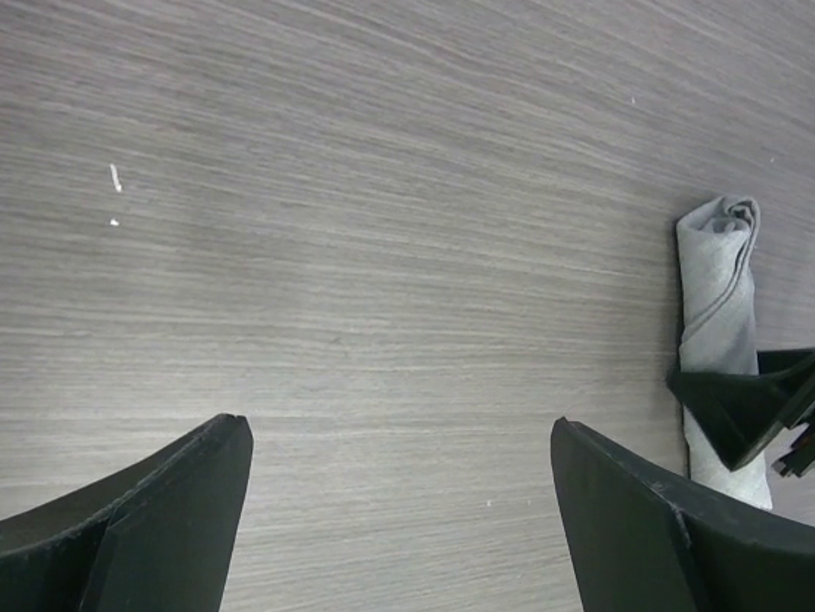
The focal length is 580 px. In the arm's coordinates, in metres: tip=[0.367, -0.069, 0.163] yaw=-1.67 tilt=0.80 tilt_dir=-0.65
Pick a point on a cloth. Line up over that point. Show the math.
Cloth: at (718, 232)
Spot straight below the gripper: (257, 337)
Offset right in the image ≈ 0.305 m
Offset up in the image ≈ 0.048 m
Image right, in the arm's axes = (cos(yaw), sin(yaw)) = (cos(-1.67), sin(-1.67)) = (-0.099, -0.995)
Image up, in the arm's axes = (-sin(yaw), cos(yaw)) = (0.995, -0.099)
Move = offset right * image right + offset up * image up = 0.305 * (-0.099, -0.995) + 0.048 * (0.995, -0.099) = (0.018, -0.308) m
Target = tip + move = (0.367, -0.069) + (0.018, -0.308) = (0.385, -0.377) m
Length of the move = sqrt(0.018^2 + (-0.308)^2) = 0.309 m
Already lined up (within 0.02 m)? 0.309 >= 0.02, so no
